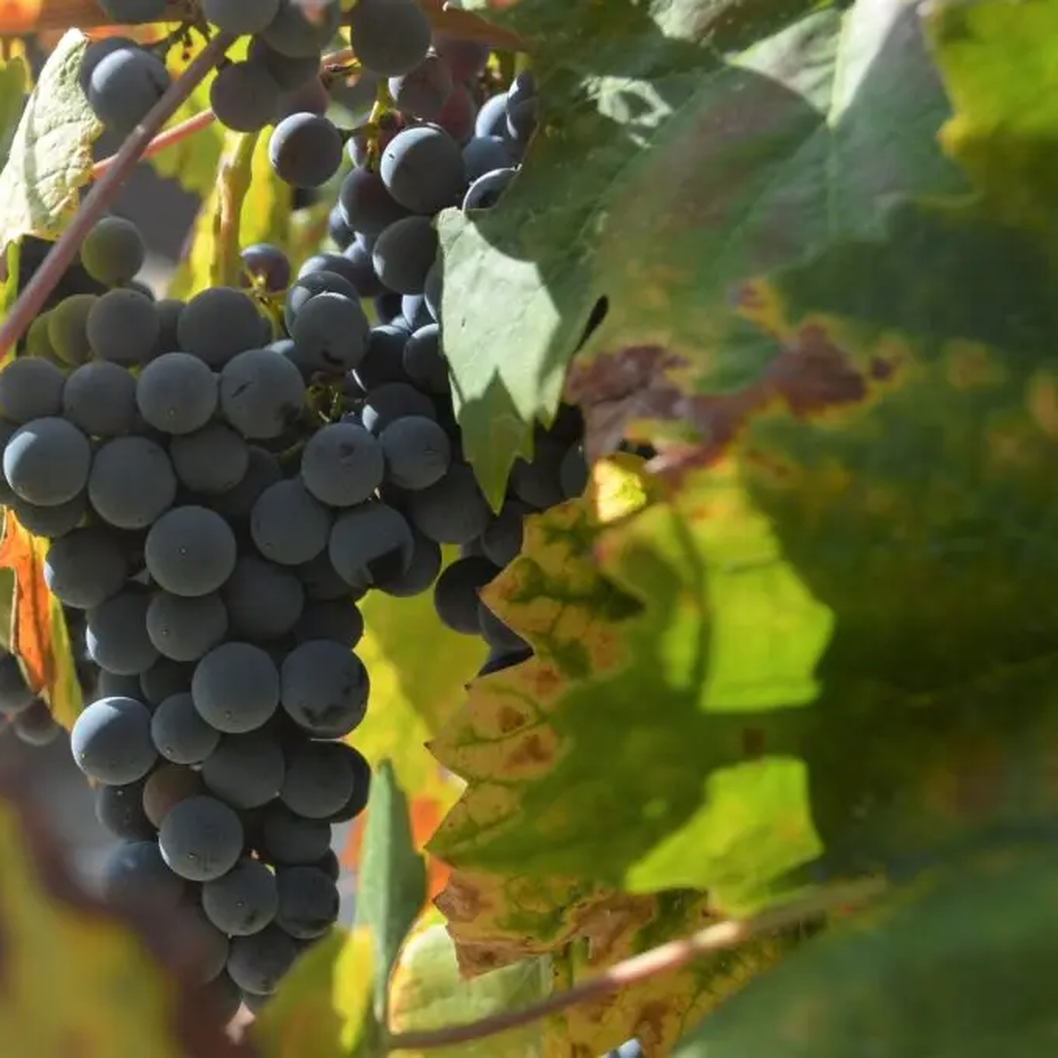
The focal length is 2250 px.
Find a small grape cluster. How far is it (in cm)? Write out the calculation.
Location: (203, 593)
Edge pixels: (126, 223), (273, 988)
Apparent size = sqrt((273 - 126)**2 + (988 - 223)**2) = 779 px
Physical size ~ 12.2 cm
Distance = focal length * physical size / apparent size = 2250 * 12.2 / 779 = 35.2 cm
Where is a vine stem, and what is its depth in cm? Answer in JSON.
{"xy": [61, 254], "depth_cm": 31.5}
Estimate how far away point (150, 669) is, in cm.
36.0
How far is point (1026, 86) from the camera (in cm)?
27.9
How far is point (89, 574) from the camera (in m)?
0.350
